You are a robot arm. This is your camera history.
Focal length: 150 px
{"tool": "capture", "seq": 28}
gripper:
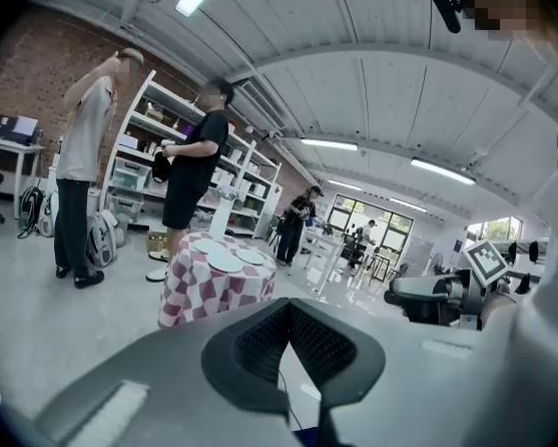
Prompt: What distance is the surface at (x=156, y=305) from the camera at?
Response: 0.87 meters

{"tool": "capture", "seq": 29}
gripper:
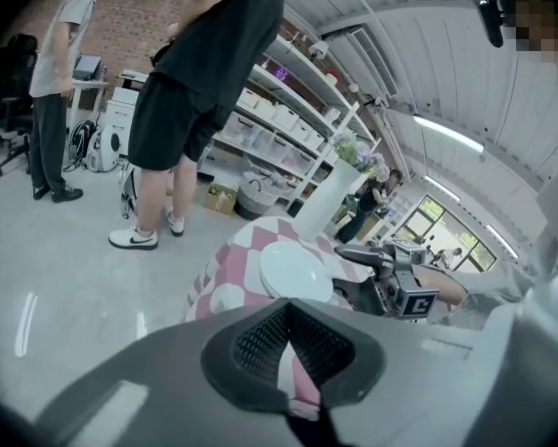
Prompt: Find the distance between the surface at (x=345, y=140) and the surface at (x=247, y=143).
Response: 1.54 meters

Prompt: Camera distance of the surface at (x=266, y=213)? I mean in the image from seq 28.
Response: 3.84 meters

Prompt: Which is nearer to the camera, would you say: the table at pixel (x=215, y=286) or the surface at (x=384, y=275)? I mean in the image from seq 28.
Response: the table at pixel (x=215, y=286)

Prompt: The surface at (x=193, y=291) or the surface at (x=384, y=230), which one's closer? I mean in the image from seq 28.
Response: the surface at (x=193, y=291)

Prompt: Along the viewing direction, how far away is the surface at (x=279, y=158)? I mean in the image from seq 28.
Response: 4.28 meters

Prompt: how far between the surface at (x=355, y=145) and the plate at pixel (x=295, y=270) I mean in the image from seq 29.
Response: 0.31 meters

